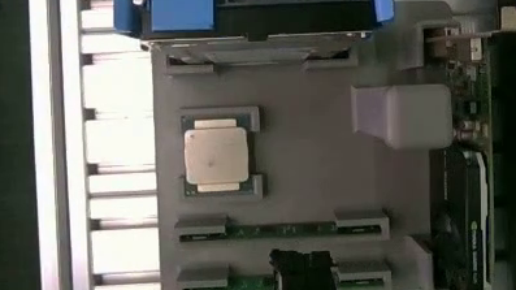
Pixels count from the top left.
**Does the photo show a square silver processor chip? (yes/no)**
Yes.

